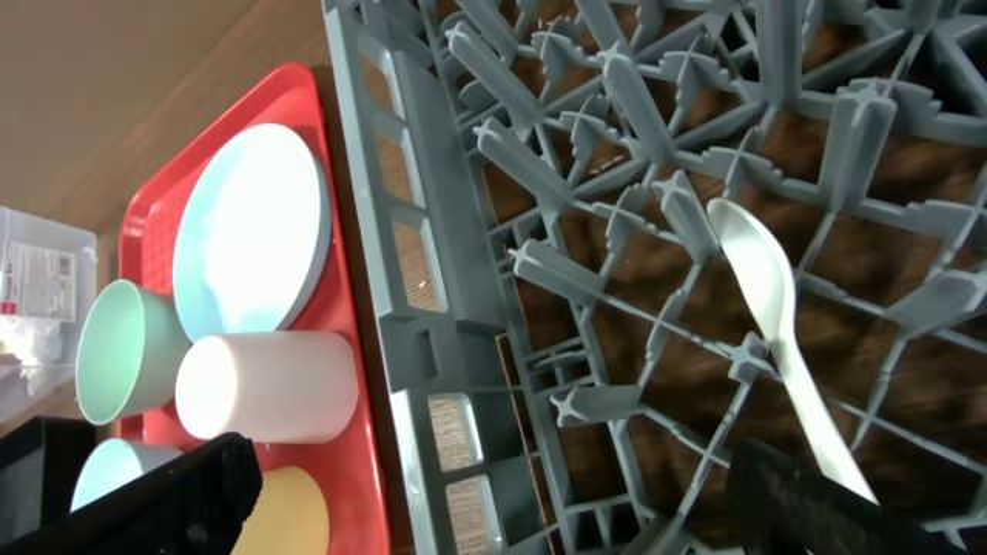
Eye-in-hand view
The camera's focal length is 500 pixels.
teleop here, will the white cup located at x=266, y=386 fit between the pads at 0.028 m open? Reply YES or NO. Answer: NO.
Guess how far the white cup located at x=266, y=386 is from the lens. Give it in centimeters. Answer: 27 cm.
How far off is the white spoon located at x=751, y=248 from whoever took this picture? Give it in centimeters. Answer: 18 cm.
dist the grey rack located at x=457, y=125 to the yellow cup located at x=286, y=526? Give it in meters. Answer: 0.26 m.
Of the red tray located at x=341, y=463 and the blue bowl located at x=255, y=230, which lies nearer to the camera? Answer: The red tray.
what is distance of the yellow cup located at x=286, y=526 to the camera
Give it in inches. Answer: 11 in.
